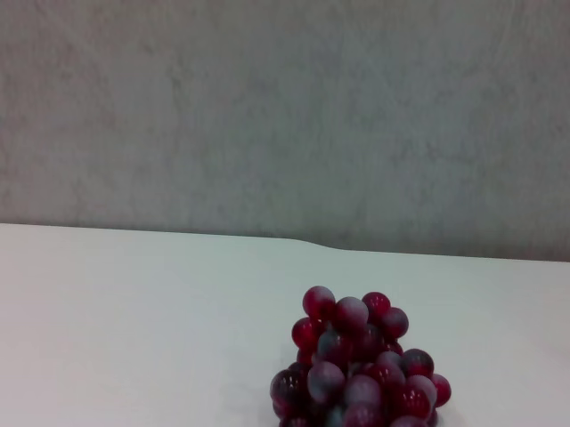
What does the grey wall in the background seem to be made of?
Concrete
In the actual world, the grape seen at 361,368 is how far from point 78,123? Use a full sentence.
From the grape seen at 361,368 to point 78,123 it is 375 millimeters.
please estimate depth for the grape seen at 361,368
Use a full sentence.
Relative to the camera, the grape seen at 361,368 sits at a depth of 278 millimeters.
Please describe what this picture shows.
A bunch of dark red and purple grapes sits on a plain white surface in front of a grey wall.
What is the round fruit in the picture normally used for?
Eating
